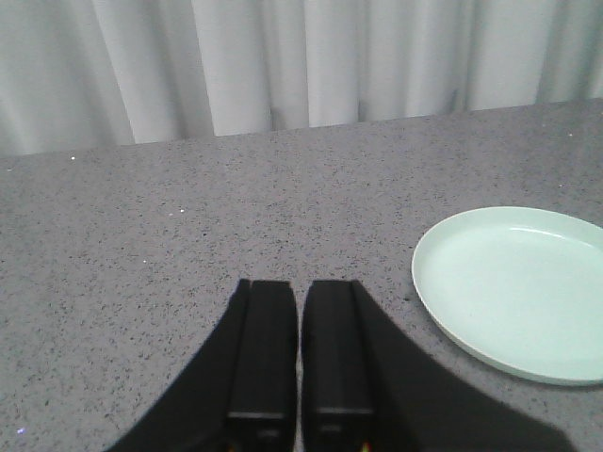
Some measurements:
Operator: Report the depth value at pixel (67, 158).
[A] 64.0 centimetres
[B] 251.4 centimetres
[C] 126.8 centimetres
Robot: [A]
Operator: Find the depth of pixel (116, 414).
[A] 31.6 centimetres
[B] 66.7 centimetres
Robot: [A]
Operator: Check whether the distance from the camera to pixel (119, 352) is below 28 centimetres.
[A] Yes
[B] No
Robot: [B]
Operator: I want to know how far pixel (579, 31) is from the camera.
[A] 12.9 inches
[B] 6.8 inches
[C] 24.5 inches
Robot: [C]
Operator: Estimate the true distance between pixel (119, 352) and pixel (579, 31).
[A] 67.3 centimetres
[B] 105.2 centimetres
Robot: [A]
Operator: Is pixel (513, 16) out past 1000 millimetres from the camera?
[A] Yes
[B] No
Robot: [B]
